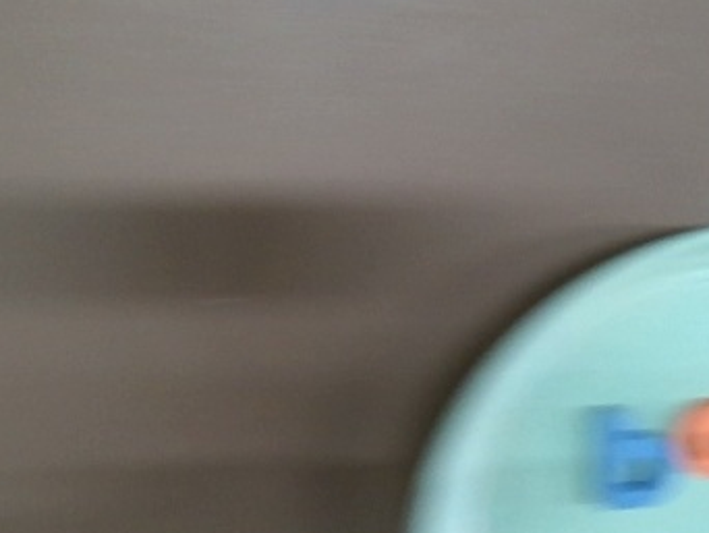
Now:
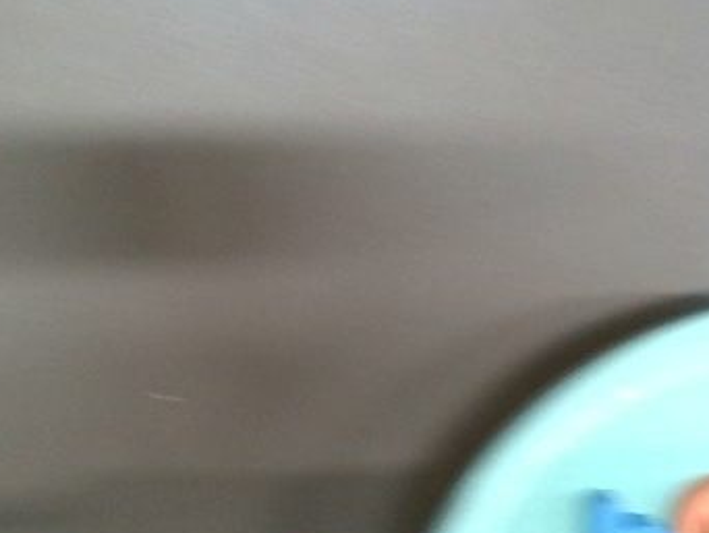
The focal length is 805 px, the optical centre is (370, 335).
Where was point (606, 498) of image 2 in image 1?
[604, 413]
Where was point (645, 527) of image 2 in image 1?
[645, 443]
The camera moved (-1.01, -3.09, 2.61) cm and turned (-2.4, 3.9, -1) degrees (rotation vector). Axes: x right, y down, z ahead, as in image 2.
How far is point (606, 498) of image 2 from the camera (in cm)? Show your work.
Same point in image 1: (604, 413)
Lens distortion: small
Corrected for the turn = (604, 413) rotated by (2.4, -3.9, 1) degrees = (544, 382)
Disparity in y = 382 − 498 = -116 px
Pixels from centre = 382 − 335 = 47 px
Depth = (focal length × move down − pixels from centre × move ahead) / disparity = (805 × (-3.09) − 47 × 2.61) / (-116) = (-2487.45 − 122.67) / (-116) = -2610.12 / (-116) = 22.5 cm
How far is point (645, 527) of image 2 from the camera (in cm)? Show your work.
Same point in image 1: (645, 443)
Lens distortion: small
Corrected for the turn = (645, 443) rotated by (2.4, -3.9, 1) degrees = (582, 411)
Disparity in y = 411 − 527 = -116 px
Pixels from centre = 411 − 335 = 76 px
Depth = (focal length × move down − pixels from centre × move ahead) / disparity = (805 × (-3.09) − 76 × 2.61) / (-116) = (-2487.45 − 198.36) / (-116) = -2685.81 / (-116) = 23.2 cm
